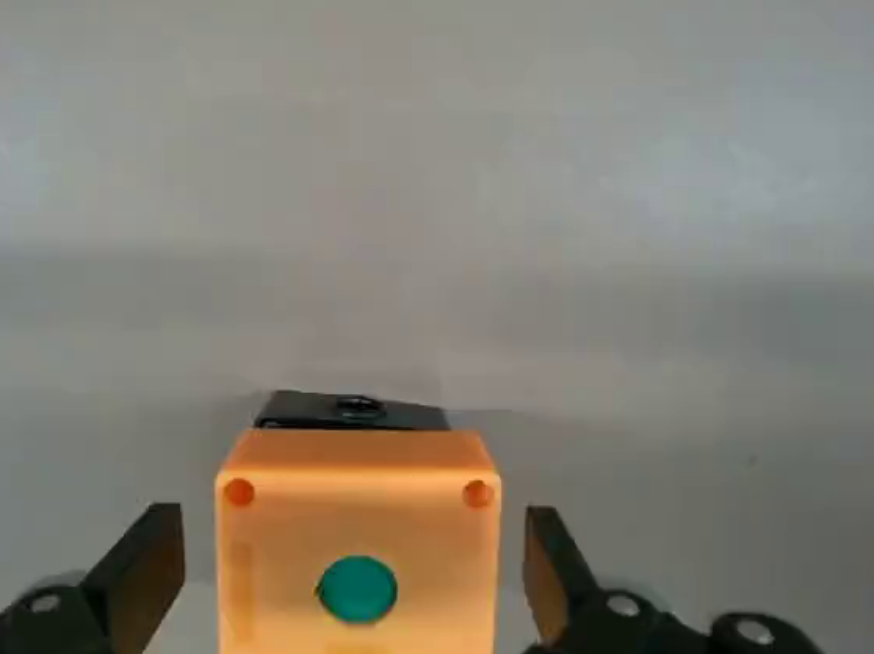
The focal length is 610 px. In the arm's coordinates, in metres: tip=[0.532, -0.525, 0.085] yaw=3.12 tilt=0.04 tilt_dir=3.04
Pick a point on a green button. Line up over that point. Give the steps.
Green button: at (357, 589)
Going straight down, the gripper lands at: (357, 513)
Offset right in the picture ~ -0.001 m
Offset up in the picture ~ -0.021 m
Picture right, in the arm's axes = (cos(yaw), sin(yaw)) = (cos(3.12), sin(3.12)) = (-1.000, 0.022)
Picture up, in the arm's axes = (-sin(yaw), cos(yaw)) = (-0.022, -1.000)
Move = offset right * picture right + offset up * picture up = -0.001 * (-1.000, 0.022) + (-0.021) * (-0.022, -1.000) = (0.001, 0.021) m
New position = tip + move = (0.532, -0.525) + (0.001, 0.021) = (0.533, -0.504) m
Length of the move = sqrt(0.001**2 + 0.021**2) = 0.021 m
Lined up to begin with (within 0.02 m)? 0.021 >= 0.02, so no
